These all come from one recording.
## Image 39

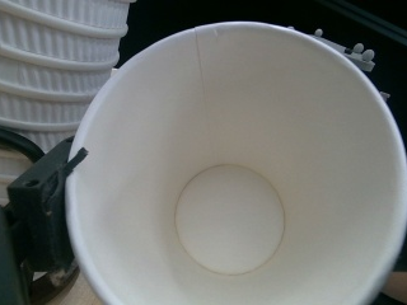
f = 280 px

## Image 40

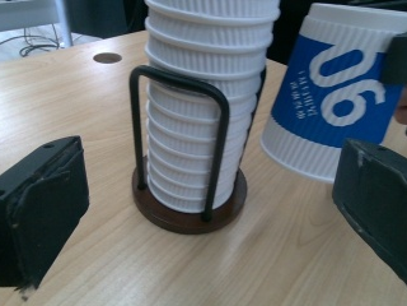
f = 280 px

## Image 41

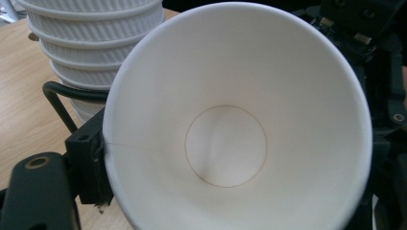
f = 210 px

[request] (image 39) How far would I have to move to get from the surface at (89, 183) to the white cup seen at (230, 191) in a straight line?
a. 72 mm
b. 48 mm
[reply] a.
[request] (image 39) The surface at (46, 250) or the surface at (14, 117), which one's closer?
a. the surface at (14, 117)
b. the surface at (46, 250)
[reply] b.
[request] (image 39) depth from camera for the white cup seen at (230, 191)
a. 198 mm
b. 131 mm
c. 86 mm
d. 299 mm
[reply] b.
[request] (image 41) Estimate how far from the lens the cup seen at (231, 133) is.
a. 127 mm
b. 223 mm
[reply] a.
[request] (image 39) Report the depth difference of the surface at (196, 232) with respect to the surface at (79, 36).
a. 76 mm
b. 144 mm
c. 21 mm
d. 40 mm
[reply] c.
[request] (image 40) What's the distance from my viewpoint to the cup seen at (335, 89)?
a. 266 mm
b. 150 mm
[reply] b.
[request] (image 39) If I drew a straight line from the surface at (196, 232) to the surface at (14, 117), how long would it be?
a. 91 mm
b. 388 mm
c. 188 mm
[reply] a.
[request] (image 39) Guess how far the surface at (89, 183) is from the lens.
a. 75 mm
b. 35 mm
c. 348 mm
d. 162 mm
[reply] a.
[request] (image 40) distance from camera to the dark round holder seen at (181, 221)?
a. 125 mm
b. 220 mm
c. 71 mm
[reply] b.
